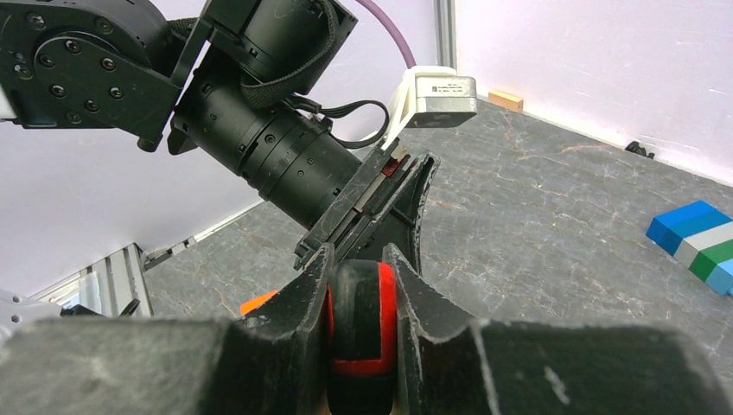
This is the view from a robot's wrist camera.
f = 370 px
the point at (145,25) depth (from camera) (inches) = 7.4
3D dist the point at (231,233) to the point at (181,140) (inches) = 16.1
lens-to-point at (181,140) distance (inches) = 9.0
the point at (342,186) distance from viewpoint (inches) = 8.6
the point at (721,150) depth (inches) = 19.8
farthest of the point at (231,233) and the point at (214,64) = point at (231,233)
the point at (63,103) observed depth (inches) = 7.0
